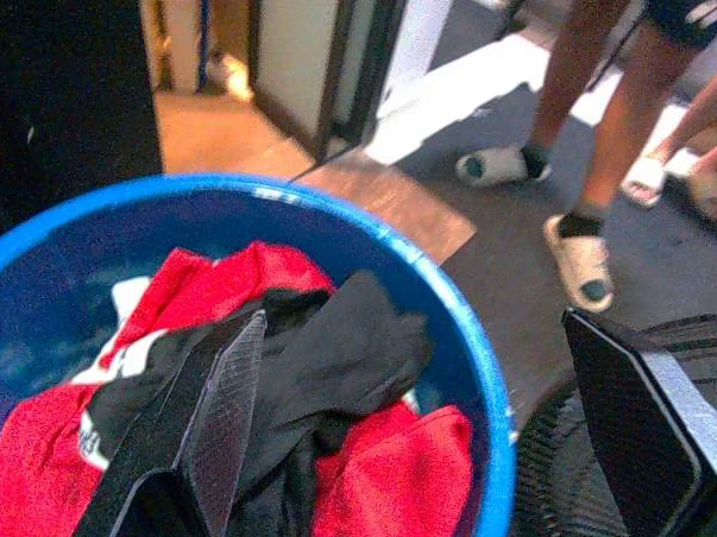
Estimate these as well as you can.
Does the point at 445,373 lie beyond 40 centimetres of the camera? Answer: No.
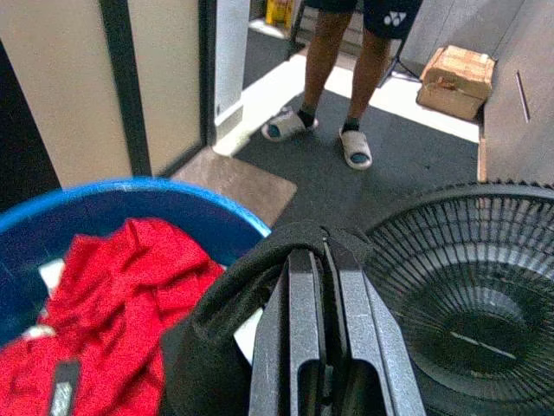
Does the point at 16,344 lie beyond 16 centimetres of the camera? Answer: Yes.
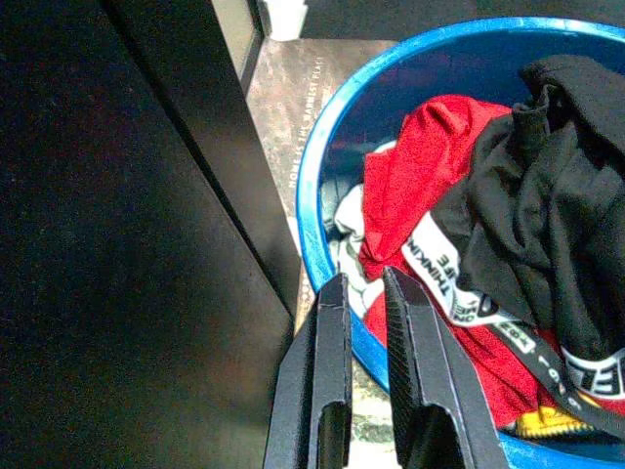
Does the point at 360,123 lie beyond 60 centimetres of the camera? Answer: No.
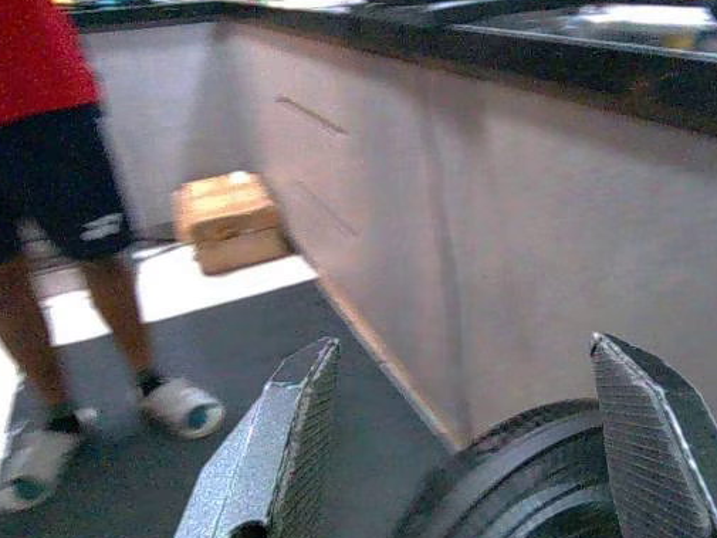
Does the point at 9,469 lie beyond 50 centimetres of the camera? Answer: Yes.
